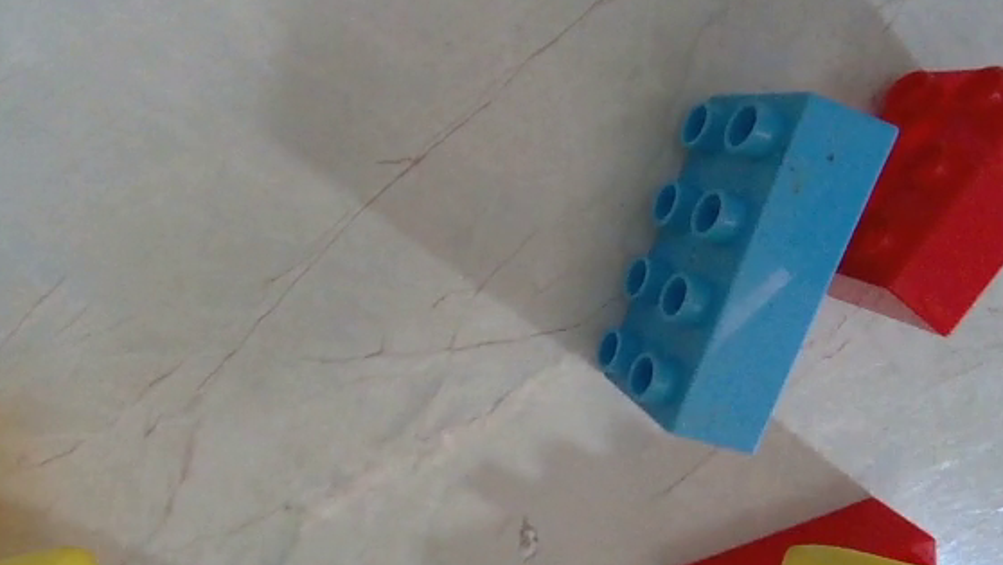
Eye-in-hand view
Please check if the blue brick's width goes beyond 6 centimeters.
No.
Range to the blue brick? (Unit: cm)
12 centimeters.
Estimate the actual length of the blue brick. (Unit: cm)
6 centimeters.
